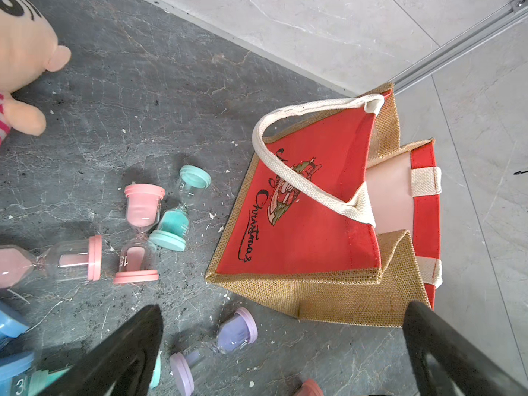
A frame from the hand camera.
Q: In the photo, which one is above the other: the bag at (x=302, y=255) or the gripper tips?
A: the bag at (x=302, y=255)
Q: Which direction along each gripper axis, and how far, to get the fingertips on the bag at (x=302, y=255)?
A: right: 2.0 cm, down: 9.3 cm, forward: 13.4 cm
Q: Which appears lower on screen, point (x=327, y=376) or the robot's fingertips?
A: point (x=327, y=376)
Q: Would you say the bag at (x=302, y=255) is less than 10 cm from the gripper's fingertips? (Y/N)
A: N
